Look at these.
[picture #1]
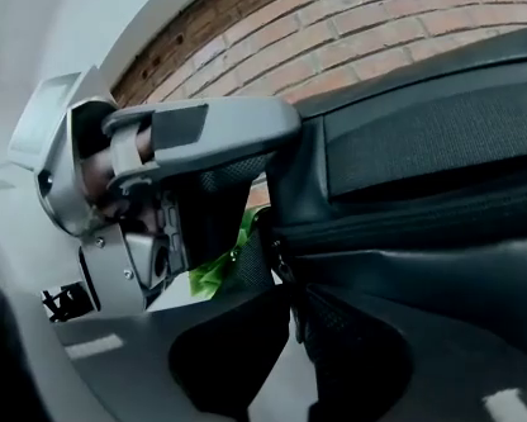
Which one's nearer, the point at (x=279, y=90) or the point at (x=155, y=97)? The point at (x=279, y=90)
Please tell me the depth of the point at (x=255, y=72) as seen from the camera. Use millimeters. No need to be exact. Approximately 380 millimeters
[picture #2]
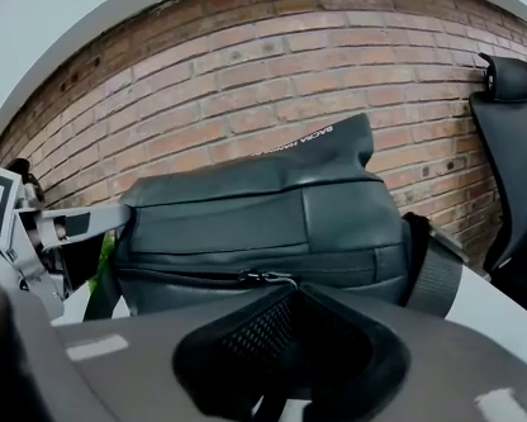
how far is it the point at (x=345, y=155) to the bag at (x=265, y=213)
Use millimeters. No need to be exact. Approximately 66 millimeters
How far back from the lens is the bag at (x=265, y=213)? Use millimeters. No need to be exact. Approximately 122 millimeters
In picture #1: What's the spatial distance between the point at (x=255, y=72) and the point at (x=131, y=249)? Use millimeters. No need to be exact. Approximately 433 millimeters
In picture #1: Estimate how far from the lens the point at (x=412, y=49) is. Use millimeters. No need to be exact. Approximately 220 millimeters
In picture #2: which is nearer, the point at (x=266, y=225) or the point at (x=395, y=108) The point at (x=266, y=225)
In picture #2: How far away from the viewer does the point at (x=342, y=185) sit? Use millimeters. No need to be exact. Approximately 99 millimeters
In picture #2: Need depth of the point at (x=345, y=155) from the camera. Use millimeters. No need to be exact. Approximately 116 millimeters
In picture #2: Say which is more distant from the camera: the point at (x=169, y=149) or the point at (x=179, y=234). The point at (x=169, y=149)
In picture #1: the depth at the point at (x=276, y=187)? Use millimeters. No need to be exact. Approximately 110 millimeters
